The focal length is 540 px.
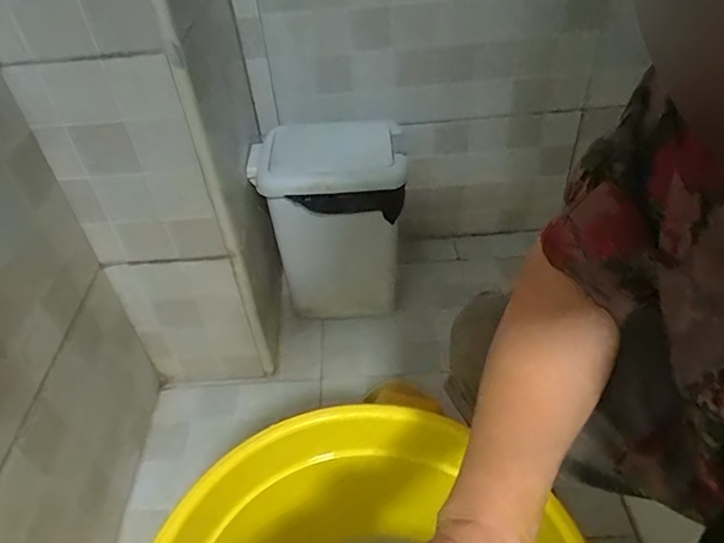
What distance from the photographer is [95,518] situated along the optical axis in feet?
2.432

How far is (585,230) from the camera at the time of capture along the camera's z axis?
35.8 centimetres

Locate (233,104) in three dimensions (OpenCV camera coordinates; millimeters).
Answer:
(-254, -329, 1066)

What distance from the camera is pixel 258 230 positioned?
0.945 m

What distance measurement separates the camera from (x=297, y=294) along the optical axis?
0.969 meters

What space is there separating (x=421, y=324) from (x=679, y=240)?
0.779 meters

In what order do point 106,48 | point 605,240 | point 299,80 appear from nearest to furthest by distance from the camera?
point 605,240
point 106,48
point 299,80

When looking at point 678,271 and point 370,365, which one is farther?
point 370,365

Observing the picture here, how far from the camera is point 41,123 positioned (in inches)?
24.88

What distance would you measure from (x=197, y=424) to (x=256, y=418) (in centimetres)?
10.0

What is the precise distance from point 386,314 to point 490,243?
30.4cm

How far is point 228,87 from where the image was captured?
1.011 m

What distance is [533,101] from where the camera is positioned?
1022mm

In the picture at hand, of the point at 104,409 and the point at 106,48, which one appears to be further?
the point at 104,409

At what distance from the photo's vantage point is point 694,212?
280 millimetres

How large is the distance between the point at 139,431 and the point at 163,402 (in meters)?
0.069

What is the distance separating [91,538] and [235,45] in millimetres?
800

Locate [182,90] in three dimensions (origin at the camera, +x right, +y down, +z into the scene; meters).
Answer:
(-0.215, -0.217, 0.648)

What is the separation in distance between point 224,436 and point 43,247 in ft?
1.390

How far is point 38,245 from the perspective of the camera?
0.676 m

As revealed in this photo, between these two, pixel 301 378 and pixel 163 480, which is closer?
pixel 163 480

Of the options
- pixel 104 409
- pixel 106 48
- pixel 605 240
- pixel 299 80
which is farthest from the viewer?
pixel 299 80

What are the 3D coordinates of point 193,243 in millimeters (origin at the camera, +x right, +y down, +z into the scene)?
(-242, -40, 776)
